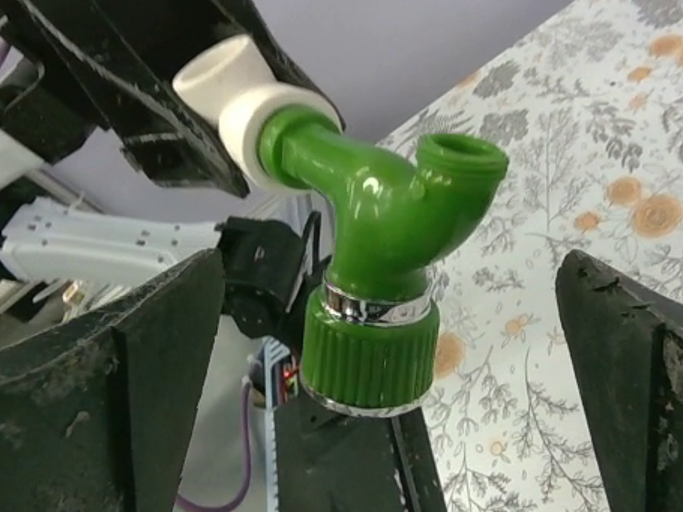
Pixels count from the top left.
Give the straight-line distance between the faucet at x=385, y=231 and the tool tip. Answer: 1.3 centimetres.
